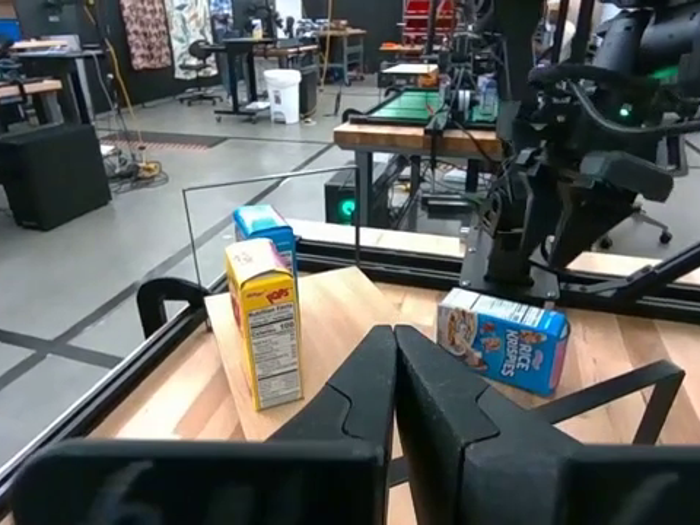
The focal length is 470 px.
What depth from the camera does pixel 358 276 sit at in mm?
594

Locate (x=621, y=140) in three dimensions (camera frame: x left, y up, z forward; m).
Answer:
(-0.213, 0.095, 0.365)

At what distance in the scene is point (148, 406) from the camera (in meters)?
0.462

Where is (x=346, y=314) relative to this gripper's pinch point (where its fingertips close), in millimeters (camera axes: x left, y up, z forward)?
(15, -37, 413)

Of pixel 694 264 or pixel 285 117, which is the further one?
pixel 285 117

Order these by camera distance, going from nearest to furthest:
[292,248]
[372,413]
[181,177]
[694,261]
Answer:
1. [372,413]
2. [292,248]
3. [694,261]
4. [181,177]

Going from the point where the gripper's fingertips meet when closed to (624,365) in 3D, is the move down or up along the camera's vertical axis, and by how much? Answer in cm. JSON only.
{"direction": "down", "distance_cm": 9.3}

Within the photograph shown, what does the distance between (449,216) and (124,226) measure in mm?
1969

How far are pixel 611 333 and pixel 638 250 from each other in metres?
2.317

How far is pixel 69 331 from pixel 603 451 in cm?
221.1

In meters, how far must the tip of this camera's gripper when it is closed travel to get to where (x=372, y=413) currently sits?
0.046

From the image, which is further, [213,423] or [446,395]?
[213,423]

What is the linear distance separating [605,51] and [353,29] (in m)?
4.966

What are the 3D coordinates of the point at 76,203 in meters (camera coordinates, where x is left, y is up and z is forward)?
(1.762, 0.380, 3.043)

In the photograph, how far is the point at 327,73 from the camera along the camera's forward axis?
531.7 cm

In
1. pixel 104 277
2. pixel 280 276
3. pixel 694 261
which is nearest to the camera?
pixel 280 276

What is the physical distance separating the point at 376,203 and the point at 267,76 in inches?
136.31

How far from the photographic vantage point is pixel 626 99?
36.9 centimetres

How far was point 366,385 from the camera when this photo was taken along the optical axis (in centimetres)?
7.3

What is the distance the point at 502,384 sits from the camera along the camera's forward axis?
483 millimetres

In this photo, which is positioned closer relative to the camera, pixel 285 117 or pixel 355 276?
pixel 355 276

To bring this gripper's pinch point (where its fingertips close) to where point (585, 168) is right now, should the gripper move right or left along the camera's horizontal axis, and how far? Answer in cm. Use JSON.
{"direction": "right", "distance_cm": 16.1}

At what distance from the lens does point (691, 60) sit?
30.1 centimetres

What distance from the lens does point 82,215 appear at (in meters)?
3.103

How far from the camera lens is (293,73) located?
15.679ft

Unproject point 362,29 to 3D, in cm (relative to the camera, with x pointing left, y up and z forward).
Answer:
(-12.8, 239.1, 485.2)

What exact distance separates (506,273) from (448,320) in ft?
0.565
